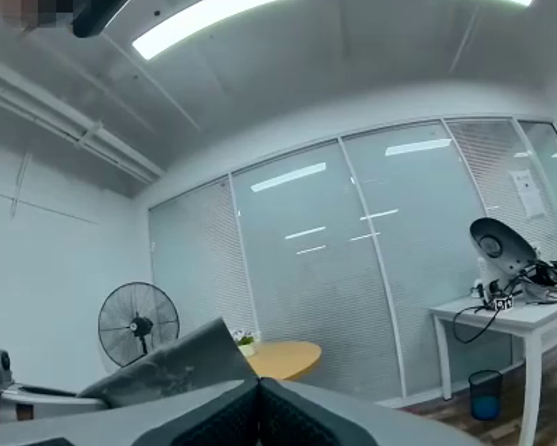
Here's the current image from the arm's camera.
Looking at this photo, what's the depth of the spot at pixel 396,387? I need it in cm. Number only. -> 123.1
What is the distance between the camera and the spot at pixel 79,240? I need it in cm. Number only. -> 148.6
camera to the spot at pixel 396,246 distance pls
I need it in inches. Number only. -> 63.1
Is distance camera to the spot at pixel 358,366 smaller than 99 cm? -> no
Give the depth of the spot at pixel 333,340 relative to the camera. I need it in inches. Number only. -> 57.7
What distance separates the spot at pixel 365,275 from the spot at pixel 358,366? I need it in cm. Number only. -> 73.1
